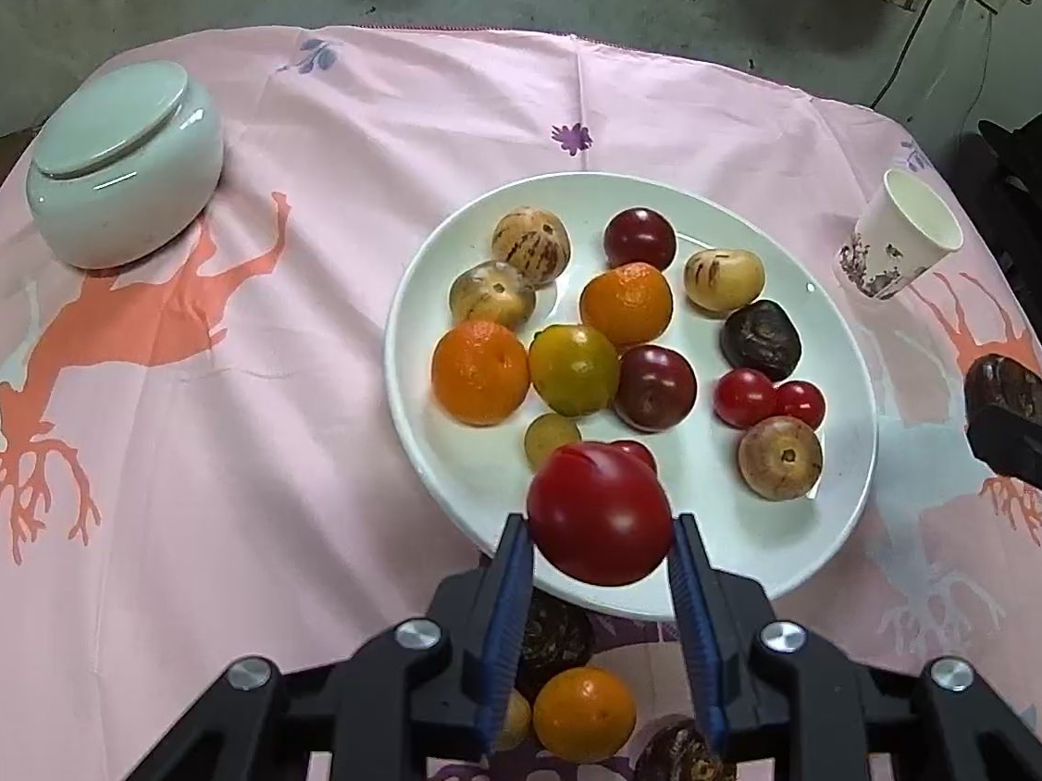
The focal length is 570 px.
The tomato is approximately 31 millimeters in width.
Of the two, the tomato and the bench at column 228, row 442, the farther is the bench.
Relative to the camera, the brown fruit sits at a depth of 258 millimeters.
